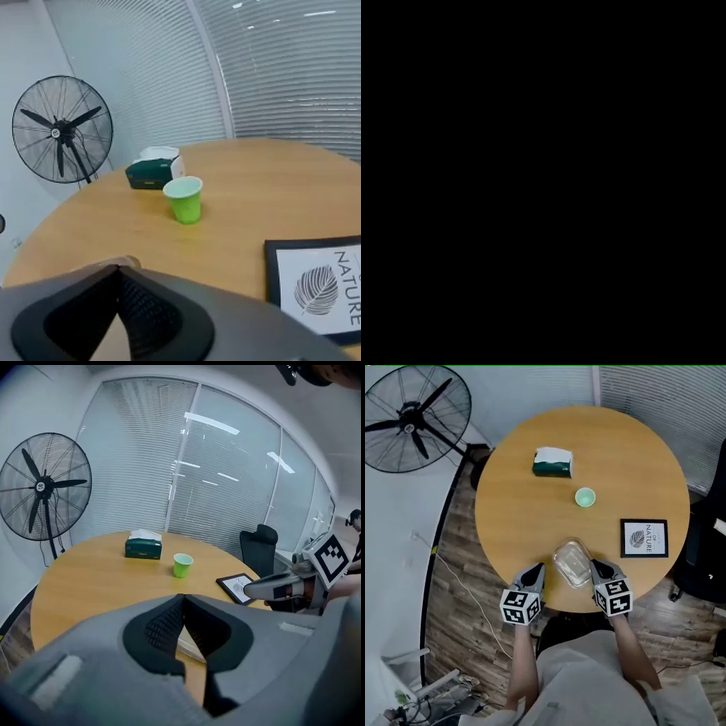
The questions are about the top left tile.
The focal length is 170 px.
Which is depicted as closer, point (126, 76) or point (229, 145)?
point (229, 145)

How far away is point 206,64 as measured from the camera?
72.4cm

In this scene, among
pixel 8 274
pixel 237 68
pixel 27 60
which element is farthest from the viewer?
pixel 27 60

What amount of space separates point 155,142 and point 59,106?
692 millimetres

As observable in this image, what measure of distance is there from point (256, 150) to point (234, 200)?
30.2cm

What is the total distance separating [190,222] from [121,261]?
0.528 ft

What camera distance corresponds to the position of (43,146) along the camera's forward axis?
34.46 inches

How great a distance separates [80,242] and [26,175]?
3.934 ft

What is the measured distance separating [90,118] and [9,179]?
0.856m

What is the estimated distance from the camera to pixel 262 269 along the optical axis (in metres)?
0.225

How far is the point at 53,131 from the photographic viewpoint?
83.6cm

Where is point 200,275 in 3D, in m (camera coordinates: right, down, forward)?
(0.036, 0.137, 0.233)

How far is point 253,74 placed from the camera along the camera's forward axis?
26.27 inches

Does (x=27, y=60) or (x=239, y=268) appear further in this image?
(x=27, y=60)

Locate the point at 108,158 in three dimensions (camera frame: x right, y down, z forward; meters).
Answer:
(-0.640, -0.214, 1.402)

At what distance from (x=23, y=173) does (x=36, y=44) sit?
46.57 inches

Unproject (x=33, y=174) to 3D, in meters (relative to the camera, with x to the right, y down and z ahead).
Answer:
(-1.186, -0.062, 1.008)

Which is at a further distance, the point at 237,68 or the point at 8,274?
the point at 237,68

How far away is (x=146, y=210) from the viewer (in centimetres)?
40.5

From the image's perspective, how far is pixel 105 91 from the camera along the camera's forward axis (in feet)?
3.429

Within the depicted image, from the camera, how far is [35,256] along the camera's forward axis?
0.909 feet

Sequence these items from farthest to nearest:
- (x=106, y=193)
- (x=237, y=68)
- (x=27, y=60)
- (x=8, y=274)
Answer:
(x=27, y=60) → (x=237, y=68) → (x=106, y=193) → (x=8, y=274)

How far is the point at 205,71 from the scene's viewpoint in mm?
742
